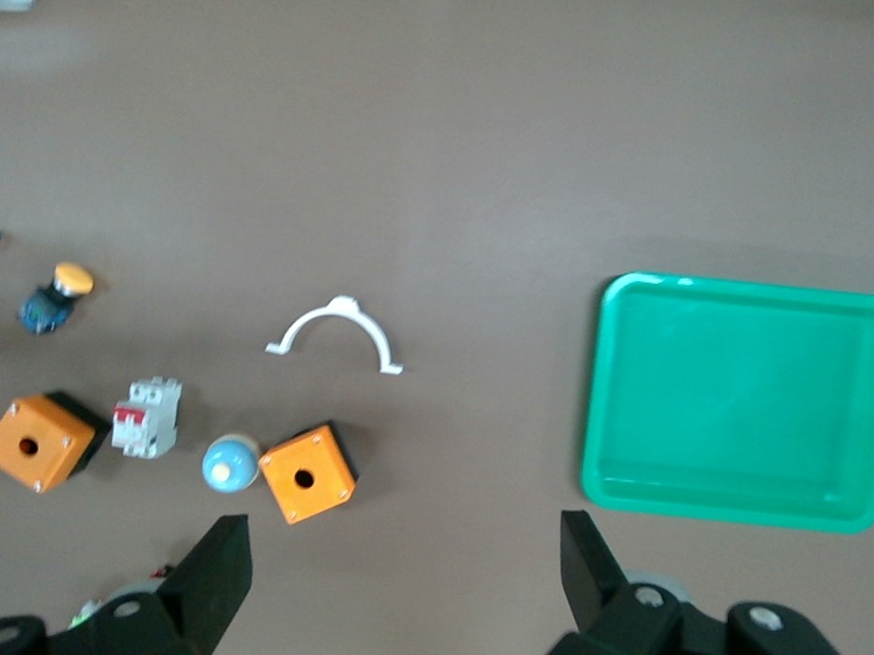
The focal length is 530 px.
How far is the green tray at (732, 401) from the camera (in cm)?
58.4
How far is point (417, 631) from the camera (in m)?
0.63
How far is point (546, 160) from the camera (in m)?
0.58
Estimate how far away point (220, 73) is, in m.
0.58
